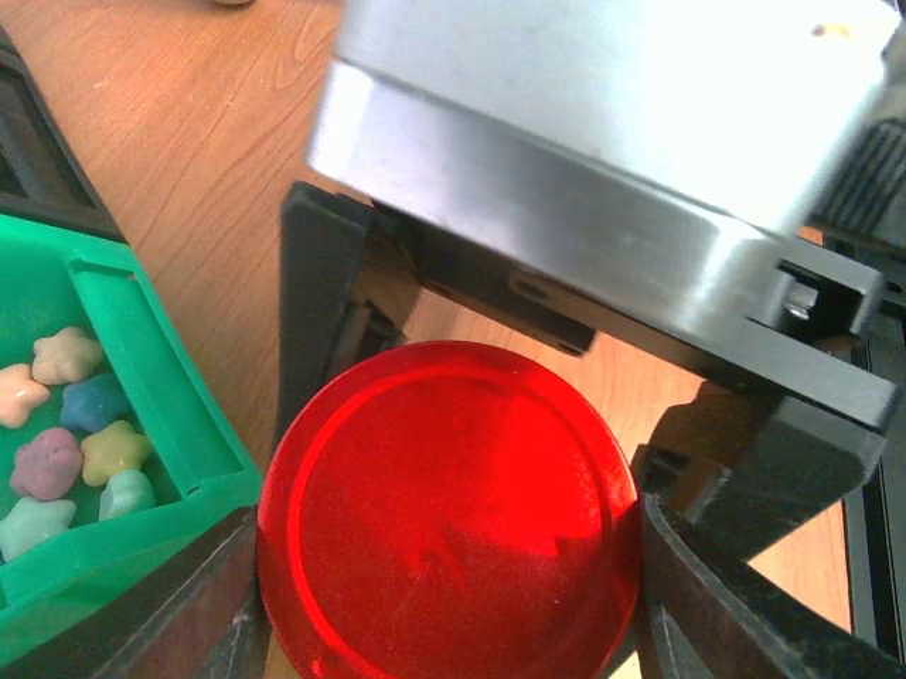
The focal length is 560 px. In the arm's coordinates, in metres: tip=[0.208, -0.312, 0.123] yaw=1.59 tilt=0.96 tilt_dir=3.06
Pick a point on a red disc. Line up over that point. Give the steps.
Red disc: pixel (446, 518)
Where the gripper would land: (452, 541)
Offset right in the picture ~ -0.003 m
Offset up in the picture ~ 0.002 m
Picture right, in the arm's axes = (cos(yaw), sin(yaw)) = (cos(1.59), sin(1.59)) = (-0.019, 1.000)
Picture up, in the arm's axes = (-sin(yaw), cos(yaw)) = (-1.000, -0.019)
Move = offset right * picture right + offset up * picture up = -0.003 * (-0.019, 1.000) + 0.002 * (-1.000, -0.019) = (-0.002, -0.003) m
Target = tip + move = (0.208, -0.312) + (-0.002, -0.003) = (0.206, -0.315) m
Distance to move = sqrt((-0.002)**2 + (-0.003)**2) = 0.004 m
Lined up before moving (within 0.02 m)? 0.004 < 0.02, so yes
